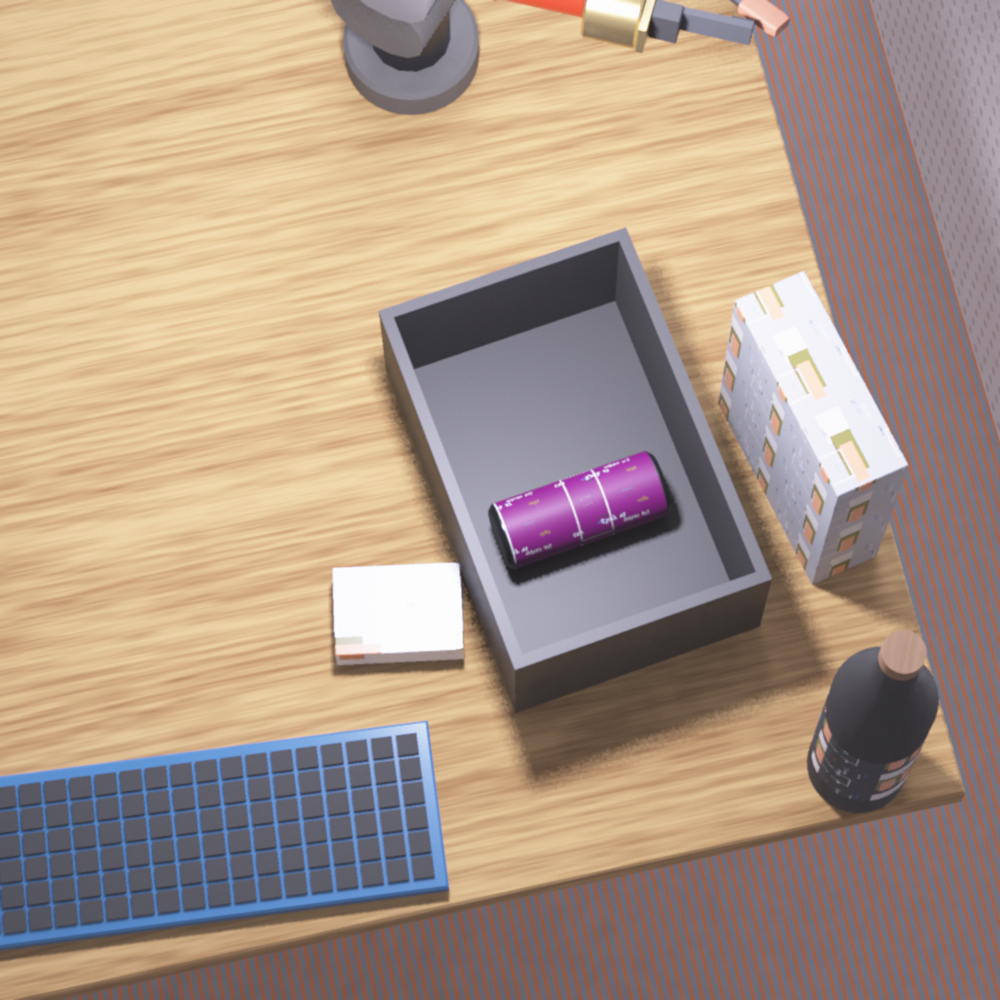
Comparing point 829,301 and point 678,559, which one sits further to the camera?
point 829,301

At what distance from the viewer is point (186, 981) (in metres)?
3.13

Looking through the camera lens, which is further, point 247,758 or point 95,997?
point 95,997

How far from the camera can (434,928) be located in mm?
3142

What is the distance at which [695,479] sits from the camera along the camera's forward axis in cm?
230.8

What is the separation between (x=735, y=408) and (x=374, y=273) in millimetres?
317

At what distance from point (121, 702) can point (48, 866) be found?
0.14 meters

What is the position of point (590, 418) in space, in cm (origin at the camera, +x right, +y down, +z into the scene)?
(7.1, -6.4, 235.8)

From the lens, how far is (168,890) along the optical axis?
7.292 ft

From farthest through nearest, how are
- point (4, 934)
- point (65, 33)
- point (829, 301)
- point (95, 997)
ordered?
point (829, 301) → point (95, 997) → point (65, 33) → point (4, 934)

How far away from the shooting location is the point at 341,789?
2.25 m

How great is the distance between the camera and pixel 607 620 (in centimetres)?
230.3

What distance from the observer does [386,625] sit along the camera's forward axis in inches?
89.69

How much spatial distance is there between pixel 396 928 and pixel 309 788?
92.6 cm

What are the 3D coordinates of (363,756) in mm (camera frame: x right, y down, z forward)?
(-103, 193, 2255)

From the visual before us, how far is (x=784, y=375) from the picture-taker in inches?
84.64

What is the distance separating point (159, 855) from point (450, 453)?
15.28 inches
